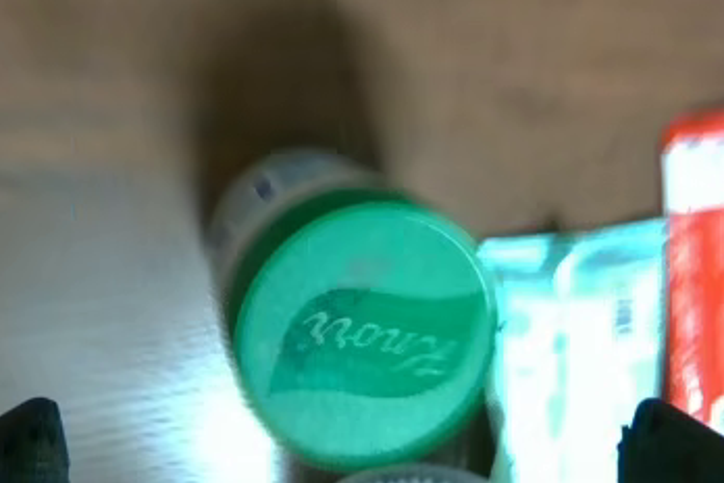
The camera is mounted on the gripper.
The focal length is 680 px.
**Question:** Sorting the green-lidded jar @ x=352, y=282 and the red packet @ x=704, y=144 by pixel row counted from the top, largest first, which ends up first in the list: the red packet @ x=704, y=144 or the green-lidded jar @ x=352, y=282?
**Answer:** the green-lidded jar

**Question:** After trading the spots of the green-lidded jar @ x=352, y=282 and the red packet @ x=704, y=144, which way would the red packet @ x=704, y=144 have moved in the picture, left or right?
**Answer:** left

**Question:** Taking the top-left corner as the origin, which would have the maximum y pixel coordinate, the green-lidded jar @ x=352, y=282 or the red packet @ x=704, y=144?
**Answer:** the green-lidded jar

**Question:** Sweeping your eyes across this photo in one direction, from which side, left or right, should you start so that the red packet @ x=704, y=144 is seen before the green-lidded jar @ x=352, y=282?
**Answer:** right

